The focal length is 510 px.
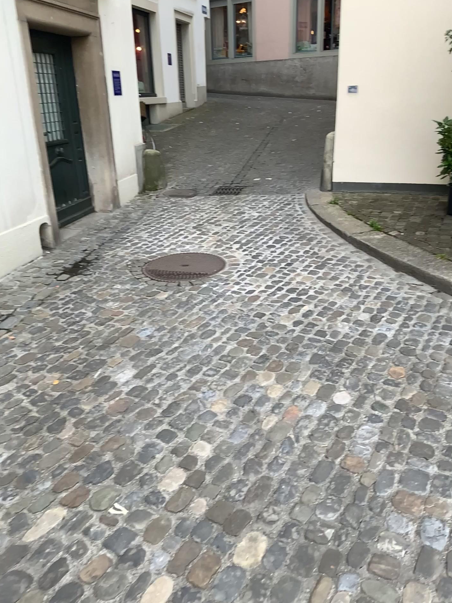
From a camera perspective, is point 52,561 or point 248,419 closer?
point 52,561

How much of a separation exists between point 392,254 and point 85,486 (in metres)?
3.21

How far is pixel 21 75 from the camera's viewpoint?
425 centimetres

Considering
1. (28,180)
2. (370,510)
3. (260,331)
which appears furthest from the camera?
(28,180)

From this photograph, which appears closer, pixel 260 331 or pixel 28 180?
pixel 260 331

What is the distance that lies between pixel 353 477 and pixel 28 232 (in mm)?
3523

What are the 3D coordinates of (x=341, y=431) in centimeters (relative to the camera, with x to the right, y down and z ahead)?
(51, 58, 226)

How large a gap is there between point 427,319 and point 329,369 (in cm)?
94

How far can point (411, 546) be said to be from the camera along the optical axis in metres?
1.71

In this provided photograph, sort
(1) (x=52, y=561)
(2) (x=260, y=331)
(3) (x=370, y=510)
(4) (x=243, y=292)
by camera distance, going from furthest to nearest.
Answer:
(4) (x=243, y=292), (2) (x=260, y=331), (3) (x=370, y=510), (1) (x=52, y=561)

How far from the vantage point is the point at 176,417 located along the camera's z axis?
7.90 ft

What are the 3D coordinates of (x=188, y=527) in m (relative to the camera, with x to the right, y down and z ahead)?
(-0.13, 0.80, 1.81)

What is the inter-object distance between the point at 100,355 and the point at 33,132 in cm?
256

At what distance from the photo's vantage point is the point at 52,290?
399cm

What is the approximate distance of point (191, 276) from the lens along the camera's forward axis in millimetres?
4103

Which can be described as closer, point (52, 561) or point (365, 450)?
point (52, 561)

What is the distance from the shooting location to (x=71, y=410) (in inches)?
98.5

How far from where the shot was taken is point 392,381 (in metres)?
2.62

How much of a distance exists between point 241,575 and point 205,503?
333 millimetres

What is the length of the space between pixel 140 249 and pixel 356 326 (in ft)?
7.67

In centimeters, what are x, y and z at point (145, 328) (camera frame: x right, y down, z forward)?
(-52, 18, 328)

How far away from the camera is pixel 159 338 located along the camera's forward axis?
10.4 feet

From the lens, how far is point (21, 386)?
2730 millimetres
